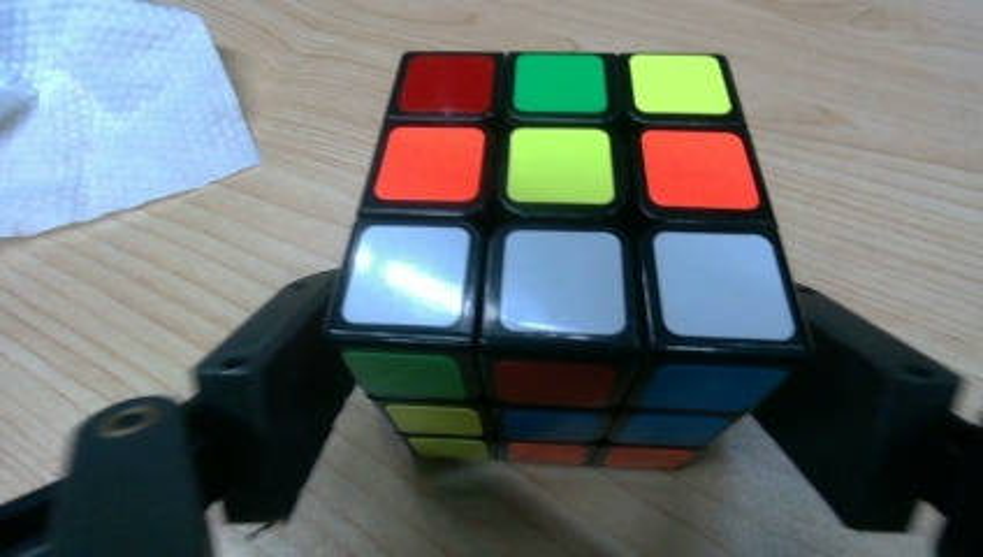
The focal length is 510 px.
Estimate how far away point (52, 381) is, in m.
0.12
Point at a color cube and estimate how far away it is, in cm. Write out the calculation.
Location: (564, 328)
Edge pixels: (346, 261), (784, 261)
Size in the image = 784 - 346 = 438 px
Physical size ≈ 5.2 cm
Depth = focal length · physical size / size in the image = 510 · 5.2 / 438 = 6.1 cm
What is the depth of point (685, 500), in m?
0.10
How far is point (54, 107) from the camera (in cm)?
16.5
